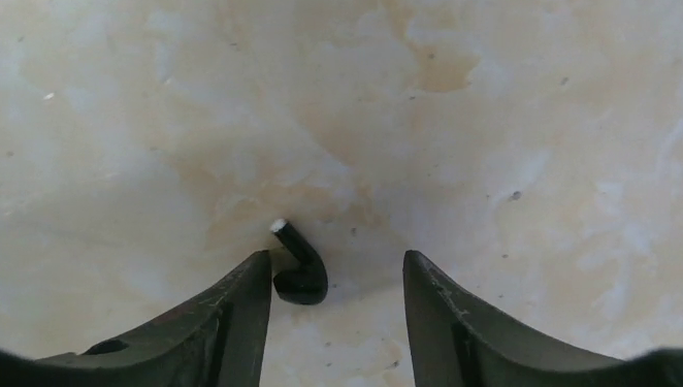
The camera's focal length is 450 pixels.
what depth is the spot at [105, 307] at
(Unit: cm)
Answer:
14.4 centimeters
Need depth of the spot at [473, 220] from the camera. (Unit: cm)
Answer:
16.7 centimeters
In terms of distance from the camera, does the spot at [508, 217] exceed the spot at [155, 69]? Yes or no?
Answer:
yes
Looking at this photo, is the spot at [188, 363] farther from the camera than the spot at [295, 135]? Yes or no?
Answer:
no
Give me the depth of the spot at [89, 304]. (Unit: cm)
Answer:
14.3 centimeters
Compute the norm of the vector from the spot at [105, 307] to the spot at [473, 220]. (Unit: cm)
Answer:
13.1 centimeters
